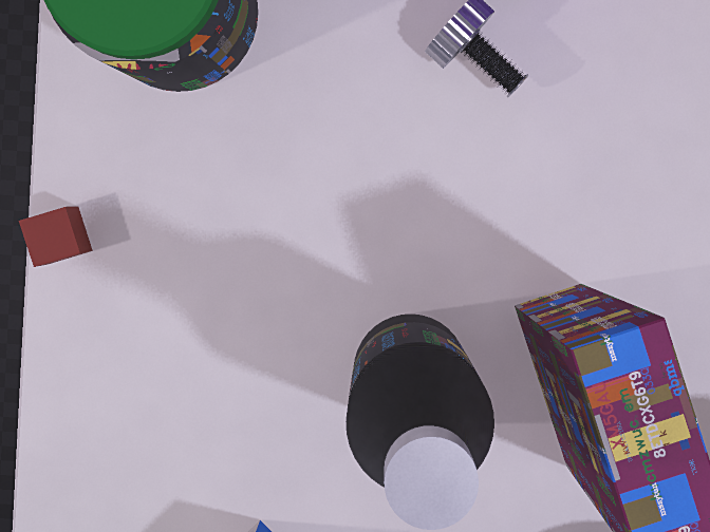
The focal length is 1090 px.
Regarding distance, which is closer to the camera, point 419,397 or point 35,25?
point 419,397

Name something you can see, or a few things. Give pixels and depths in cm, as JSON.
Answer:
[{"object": "box", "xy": [622, 412], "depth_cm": 40.4}, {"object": "bottle", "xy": [419, 419], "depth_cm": 37.2}, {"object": "cube", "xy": [55, 235], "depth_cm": 55.0}, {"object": "bolt", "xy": [474, 45], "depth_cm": 54.1}]

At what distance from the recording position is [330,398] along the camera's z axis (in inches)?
22.69

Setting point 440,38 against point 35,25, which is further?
point 35,25

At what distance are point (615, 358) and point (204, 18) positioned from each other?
0.22 meters

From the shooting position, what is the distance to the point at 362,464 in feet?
1.42

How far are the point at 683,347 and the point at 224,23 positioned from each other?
291 mm

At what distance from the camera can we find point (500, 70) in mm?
539

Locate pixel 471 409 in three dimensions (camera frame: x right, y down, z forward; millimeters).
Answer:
(44, 54, 412)

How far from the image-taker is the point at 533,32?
0.56 metres

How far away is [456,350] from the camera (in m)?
0.47

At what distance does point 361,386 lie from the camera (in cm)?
43.2

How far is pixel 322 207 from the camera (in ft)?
1.87

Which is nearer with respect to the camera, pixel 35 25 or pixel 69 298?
pixel 69 298

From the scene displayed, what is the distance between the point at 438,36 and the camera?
531 mm

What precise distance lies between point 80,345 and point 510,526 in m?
0.25

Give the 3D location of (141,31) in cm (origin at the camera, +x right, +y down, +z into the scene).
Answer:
(-8.8, -9.6, 44.7)

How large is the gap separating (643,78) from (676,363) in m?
0.21
